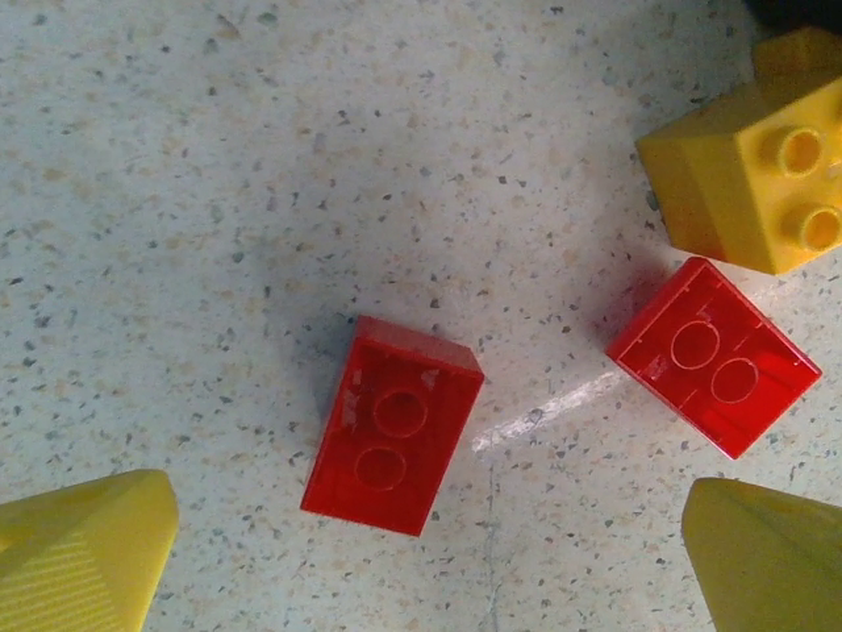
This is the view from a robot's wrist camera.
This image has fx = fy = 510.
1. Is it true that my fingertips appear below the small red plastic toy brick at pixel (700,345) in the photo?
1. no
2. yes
2
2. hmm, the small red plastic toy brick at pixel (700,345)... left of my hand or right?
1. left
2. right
2
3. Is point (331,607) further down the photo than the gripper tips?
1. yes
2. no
1
